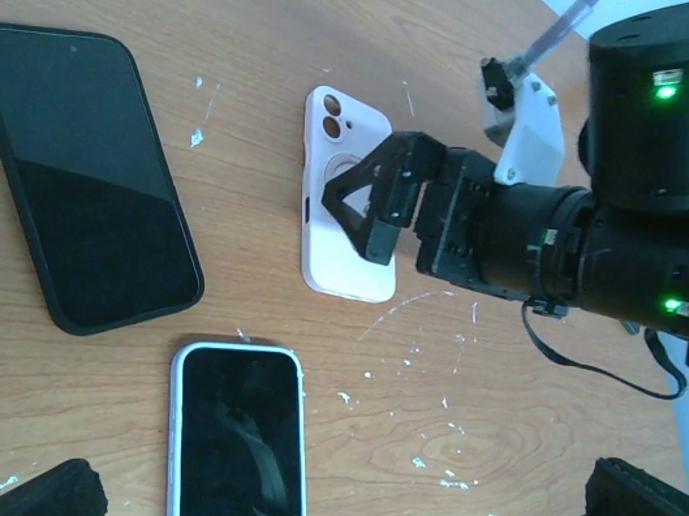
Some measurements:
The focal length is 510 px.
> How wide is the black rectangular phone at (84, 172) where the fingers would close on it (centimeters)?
roughly 7.6 centimetres
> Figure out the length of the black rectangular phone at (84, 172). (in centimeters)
roughly 15.0 centimetres
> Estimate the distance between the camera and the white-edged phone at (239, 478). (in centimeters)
roughly 26.3 centimetres
